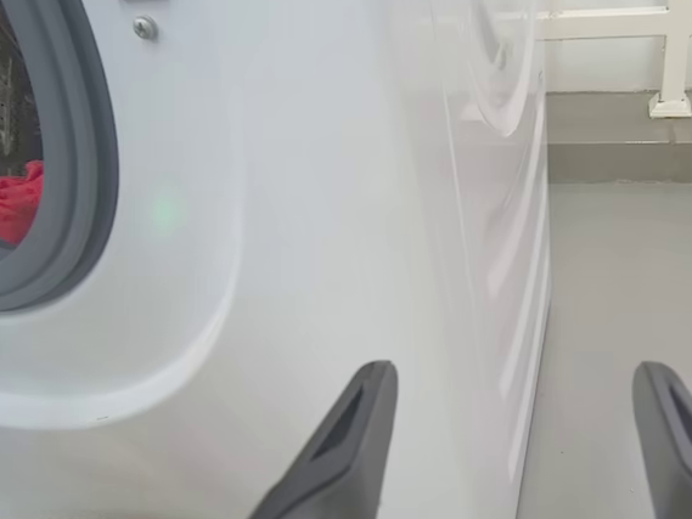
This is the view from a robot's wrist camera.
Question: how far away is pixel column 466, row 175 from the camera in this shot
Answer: 300 mm

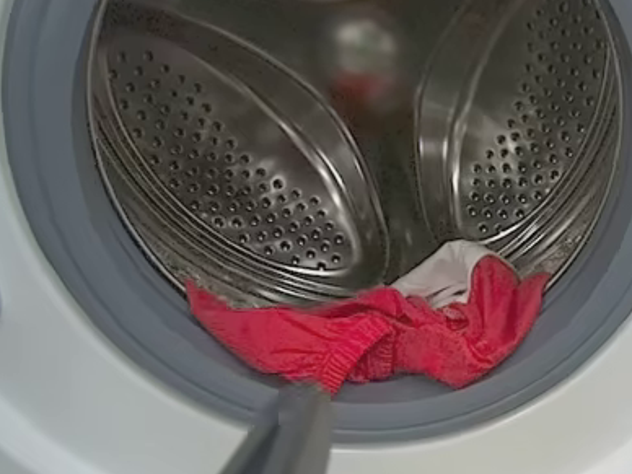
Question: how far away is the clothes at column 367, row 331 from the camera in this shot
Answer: 492 mm

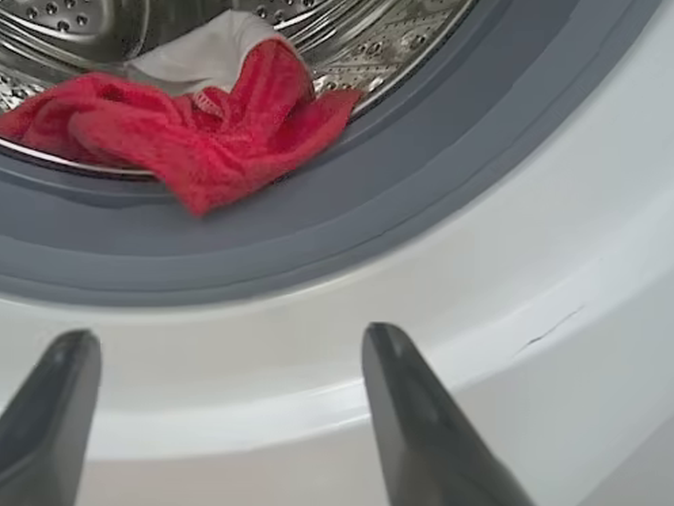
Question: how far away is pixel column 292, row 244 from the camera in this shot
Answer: 262 mm

